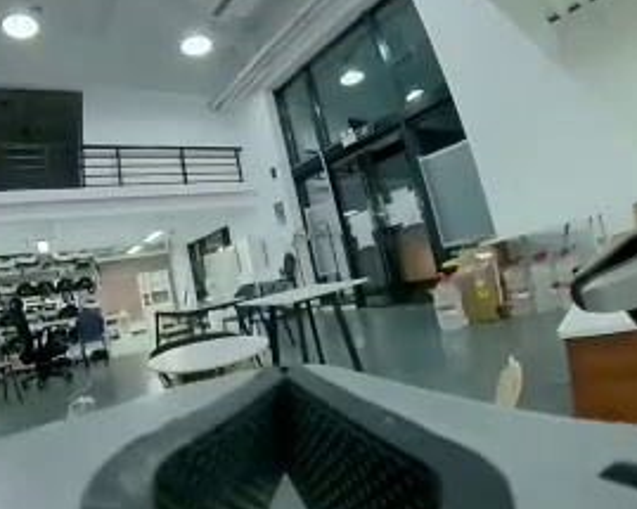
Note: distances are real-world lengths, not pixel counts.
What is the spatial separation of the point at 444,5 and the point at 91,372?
6648 millimetres

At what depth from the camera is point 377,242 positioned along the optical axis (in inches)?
221.33

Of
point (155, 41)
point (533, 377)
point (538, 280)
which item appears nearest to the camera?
point (533, 377)

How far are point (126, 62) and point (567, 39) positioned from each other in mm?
7263

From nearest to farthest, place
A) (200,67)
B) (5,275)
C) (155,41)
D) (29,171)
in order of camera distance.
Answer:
1. (5,275)
2. (29,171)
3. (155,41)
4. (200,67)

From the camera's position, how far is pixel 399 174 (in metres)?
5.256

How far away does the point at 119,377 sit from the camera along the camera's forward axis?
3886 mm

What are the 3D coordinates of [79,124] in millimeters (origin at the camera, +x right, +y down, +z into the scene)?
(-4409, -2306, 5417)

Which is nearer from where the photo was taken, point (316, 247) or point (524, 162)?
point (524, 162)

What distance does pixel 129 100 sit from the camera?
237.16 inches

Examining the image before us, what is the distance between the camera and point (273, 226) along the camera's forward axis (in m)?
7.106

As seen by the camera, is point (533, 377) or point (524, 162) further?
point (524, 162)

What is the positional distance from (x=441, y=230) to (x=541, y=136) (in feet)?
6.148

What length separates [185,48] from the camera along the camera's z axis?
520.1 centimetres

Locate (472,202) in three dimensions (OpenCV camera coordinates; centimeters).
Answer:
(202.1, -63.7, 452.0)

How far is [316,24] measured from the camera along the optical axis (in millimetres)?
5183

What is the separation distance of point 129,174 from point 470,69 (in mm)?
5888

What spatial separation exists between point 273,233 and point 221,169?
1.783 meters

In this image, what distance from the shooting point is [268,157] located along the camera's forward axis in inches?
269.71

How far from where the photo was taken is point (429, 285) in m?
5.202

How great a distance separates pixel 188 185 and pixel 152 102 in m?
1.991

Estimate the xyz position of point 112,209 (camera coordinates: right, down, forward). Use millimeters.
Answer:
(-3506, -690, 5464)

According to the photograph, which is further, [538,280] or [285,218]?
[285,218]
